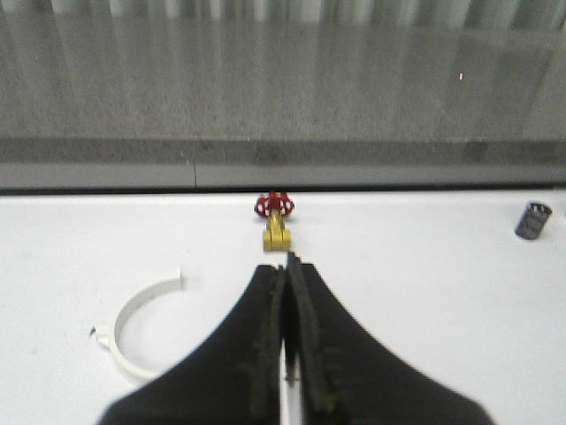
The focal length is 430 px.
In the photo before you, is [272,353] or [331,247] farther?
[331,247]

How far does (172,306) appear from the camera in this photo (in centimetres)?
45.8

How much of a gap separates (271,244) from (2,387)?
0.949 ft

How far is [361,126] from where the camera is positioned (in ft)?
1.975

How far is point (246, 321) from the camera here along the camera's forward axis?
3.49 inches

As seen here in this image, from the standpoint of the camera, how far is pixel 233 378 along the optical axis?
0.067 meters

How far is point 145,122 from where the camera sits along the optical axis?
587 millimetres

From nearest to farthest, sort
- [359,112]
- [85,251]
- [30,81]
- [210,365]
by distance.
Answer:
[210,365]
[85,251]
[359,112]
[30,81]

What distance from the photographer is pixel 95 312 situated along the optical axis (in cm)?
44.8

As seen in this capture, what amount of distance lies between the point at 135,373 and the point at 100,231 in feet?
0.733

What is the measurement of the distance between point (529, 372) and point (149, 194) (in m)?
0.496

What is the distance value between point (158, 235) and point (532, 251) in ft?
1.535

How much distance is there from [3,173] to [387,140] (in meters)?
0.512

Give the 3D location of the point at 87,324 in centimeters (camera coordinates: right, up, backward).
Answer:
(-19.6, -13.1, -43.6)

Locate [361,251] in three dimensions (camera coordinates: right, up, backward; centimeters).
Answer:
(9.6, -7.3, -53.5)

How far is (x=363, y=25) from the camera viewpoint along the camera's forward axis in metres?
1.038

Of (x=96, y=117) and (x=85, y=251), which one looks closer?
(x=85, y=251)

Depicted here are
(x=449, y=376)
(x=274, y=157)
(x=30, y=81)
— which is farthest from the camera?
(x=30, y=81)

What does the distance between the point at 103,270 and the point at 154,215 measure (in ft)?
0.347

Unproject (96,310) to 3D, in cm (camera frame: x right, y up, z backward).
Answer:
(-19.2, -12.1, -45.0)

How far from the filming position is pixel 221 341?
0.080 m

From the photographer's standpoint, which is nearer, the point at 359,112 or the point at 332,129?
the point at 332,129

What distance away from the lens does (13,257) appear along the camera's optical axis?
0.505m
